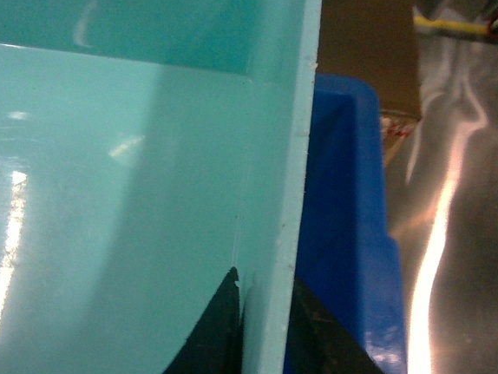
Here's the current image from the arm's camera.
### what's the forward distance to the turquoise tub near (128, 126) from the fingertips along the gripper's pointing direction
9.3 centimetres forward.

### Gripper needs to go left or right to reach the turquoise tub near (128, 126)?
Easy: left.

